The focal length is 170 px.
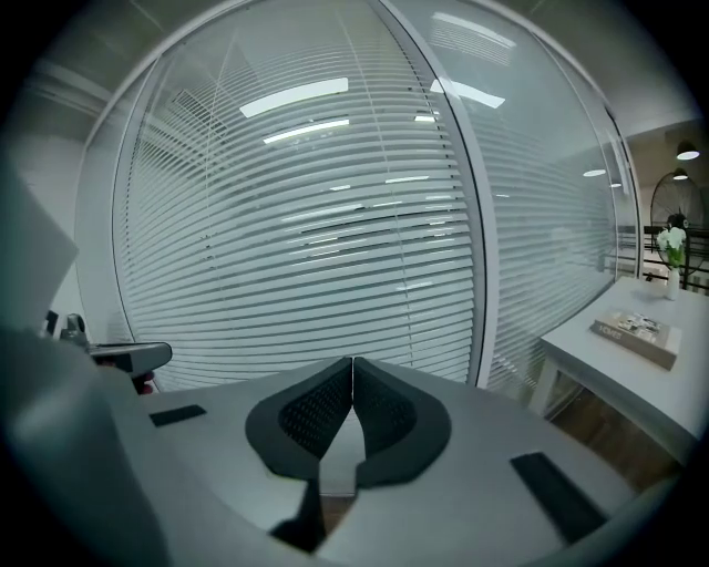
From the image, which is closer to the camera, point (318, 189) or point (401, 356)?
point (318, 189)

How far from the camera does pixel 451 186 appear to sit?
252 millimetres

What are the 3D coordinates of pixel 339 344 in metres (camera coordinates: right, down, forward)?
(-0.032, 0.121, 0.296)

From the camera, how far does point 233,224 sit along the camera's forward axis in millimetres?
255

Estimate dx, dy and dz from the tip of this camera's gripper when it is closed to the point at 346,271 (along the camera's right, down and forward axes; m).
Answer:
(-0.011, -0.066, 0.169)

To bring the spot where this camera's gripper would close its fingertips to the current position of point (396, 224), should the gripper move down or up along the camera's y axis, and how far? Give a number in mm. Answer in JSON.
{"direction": "up", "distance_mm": 144}

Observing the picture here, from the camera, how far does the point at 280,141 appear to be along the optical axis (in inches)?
9.13

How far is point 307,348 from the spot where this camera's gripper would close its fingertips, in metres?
0.220

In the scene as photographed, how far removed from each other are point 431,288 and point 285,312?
266 millimetres

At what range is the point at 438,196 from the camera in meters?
0.255

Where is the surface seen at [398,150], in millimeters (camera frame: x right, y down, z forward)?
(71, -222, 240)

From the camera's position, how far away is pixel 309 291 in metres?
0.278

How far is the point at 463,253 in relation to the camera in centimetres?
27.3

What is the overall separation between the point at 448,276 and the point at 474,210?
0.420ft

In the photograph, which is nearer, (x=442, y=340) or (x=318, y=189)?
(x=318, y=189)

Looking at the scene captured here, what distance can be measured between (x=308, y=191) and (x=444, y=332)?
1.180ft

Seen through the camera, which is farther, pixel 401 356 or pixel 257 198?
pixel 401 356

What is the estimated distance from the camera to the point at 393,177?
9.82 inches

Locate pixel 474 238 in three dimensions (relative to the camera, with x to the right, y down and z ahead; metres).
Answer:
(0.213, -0.074, 0.262)

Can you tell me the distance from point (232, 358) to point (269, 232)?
28.4 centimetres

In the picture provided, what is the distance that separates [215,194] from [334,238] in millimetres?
254

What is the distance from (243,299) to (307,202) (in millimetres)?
212

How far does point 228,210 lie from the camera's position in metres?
0.250

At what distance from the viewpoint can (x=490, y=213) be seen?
0.777 feet

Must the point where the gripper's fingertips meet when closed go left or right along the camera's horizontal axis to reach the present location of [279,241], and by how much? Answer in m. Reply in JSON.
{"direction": "left", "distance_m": 0.123}
